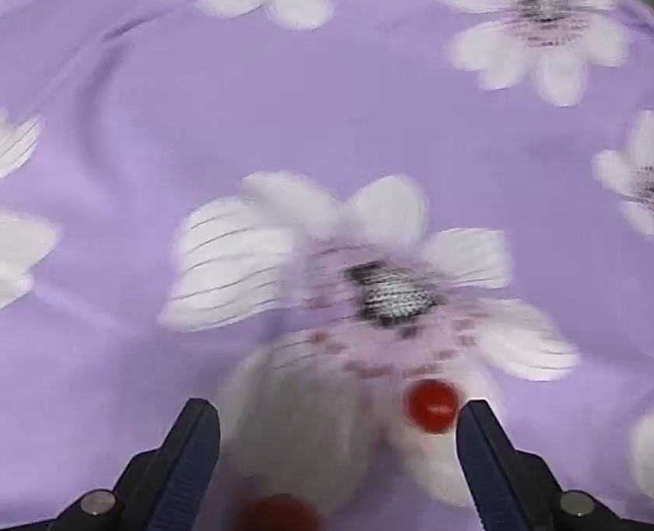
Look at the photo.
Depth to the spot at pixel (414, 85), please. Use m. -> 0.438 meters
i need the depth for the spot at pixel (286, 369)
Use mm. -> 208 millimeters
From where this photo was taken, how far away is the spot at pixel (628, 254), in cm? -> 39.4 centimeters
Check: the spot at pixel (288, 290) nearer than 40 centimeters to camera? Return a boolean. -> True
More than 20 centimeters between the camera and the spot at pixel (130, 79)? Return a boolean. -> True
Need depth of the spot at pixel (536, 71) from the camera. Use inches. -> 18.9 inches
